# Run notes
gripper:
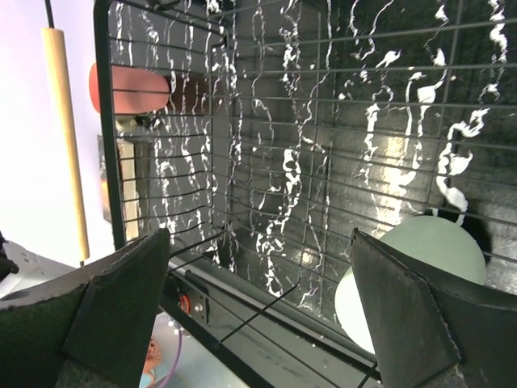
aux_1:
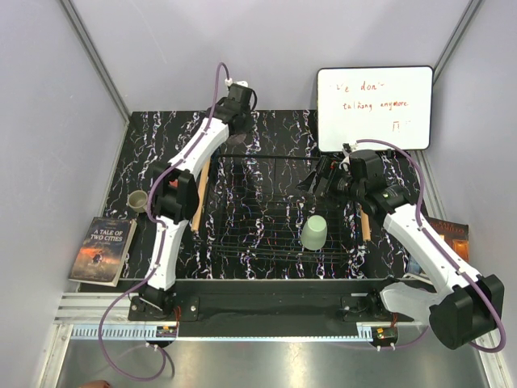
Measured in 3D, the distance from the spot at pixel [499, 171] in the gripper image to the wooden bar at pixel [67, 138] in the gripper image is 0.397 meters.
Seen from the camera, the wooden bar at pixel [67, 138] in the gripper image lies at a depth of 0.329 meters.
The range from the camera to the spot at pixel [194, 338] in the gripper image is 0.297 meters.
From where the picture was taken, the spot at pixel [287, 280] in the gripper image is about 0.414 meters away.
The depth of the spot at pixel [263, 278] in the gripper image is 0.444 meters.
